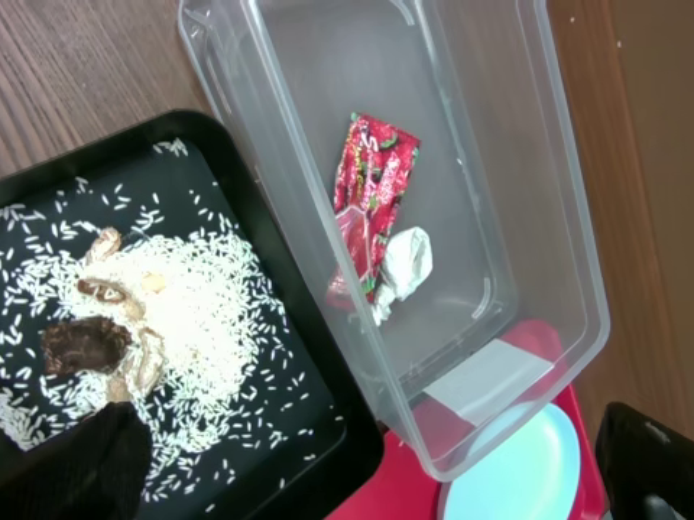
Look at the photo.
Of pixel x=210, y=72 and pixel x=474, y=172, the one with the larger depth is pixel x=474, y=172.
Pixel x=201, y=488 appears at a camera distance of 31 centimeters.
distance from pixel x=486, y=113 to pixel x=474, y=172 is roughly 5 centimeters
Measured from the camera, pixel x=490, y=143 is 36 centimeters away.
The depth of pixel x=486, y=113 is 35 centimeters.
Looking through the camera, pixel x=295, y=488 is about 34 centimeters away.
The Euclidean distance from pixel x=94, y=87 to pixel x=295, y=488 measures 29 centimeters.
